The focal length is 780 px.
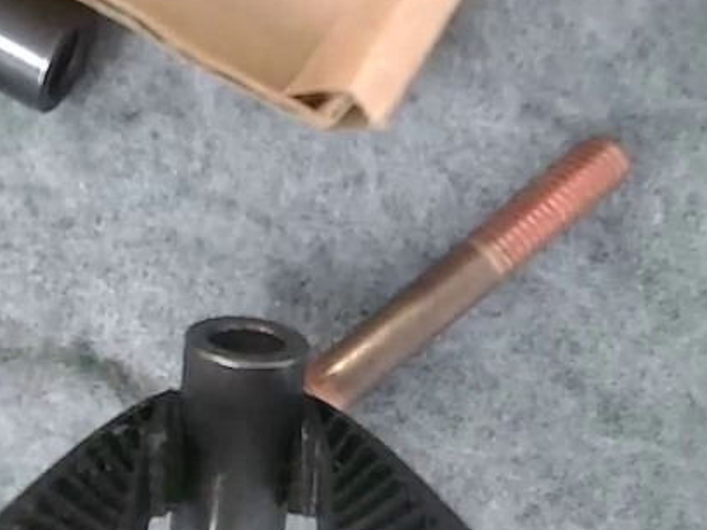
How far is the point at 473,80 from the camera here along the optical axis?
14.1 centimetres

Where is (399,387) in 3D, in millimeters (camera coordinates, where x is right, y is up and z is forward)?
(8, -22, 143)

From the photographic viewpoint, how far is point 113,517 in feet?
0.313

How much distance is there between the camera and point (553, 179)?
5.54 inches

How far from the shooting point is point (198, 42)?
5.07 inches

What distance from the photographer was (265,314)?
5.47 inches

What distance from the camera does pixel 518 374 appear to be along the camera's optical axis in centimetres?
14.6

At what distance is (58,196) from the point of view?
0.133 m

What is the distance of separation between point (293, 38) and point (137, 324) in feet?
0.184

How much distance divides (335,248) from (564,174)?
4.2 centimetres

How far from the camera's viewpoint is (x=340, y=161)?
0.458 feet

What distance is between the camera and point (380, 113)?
0.306ft

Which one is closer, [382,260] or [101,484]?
[101,484]

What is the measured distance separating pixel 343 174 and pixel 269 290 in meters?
0.025

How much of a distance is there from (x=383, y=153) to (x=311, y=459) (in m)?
0.056

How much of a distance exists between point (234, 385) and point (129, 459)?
18mm

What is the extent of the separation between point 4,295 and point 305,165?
0.189 ft

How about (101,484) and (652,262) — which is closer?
(101,484)

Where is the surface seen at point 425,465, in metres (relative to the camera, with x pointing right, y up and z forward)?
(0.013, -0.037, 0.146)

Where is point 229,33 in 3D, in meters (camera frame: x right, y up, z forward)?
(-0.021, 0.038, 0.130)

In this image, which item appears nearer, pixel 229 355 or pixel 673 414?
pixel 229 355
